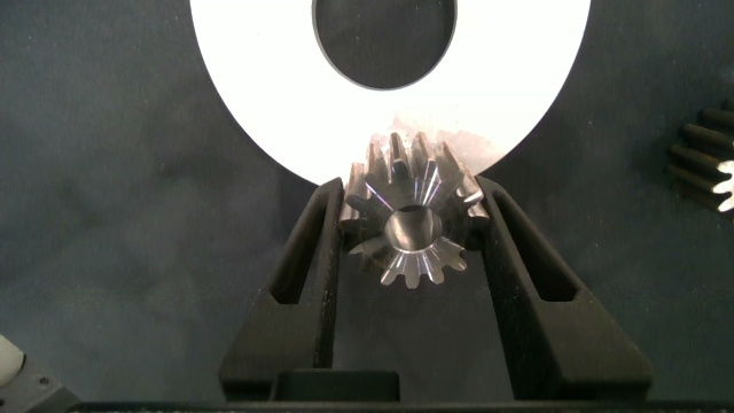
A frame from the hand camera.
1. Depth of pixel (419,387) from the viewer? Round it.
21 centimetres, roughly.
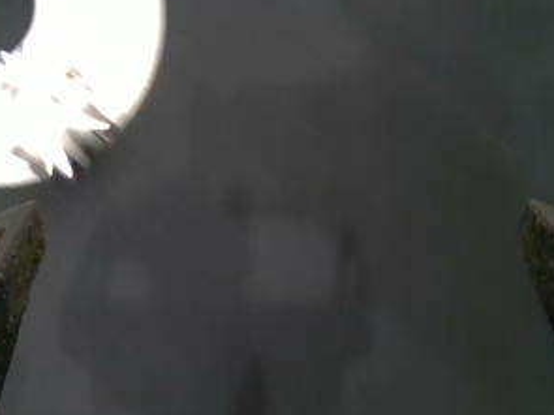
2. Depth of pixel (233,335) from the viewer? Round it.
26 centimetres, roughly.
